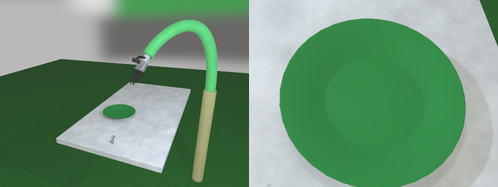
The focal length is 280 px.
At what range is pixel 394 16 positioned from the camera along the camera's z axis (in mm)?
370

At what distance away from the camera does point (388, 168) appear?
0.889 ft

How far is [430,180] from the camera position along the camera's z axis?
0.28 metres

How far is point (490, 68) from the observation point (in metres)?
0.35

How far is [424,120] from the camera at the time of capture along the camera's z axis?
30.6 cm

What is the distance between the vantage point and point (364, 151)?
28.3 centimetres

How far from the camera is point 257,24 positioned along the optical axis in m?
0.34

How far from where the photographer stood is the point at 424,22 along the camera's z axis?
1.221 ft

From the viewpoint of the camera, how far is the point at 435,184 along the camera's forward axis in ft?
0.93
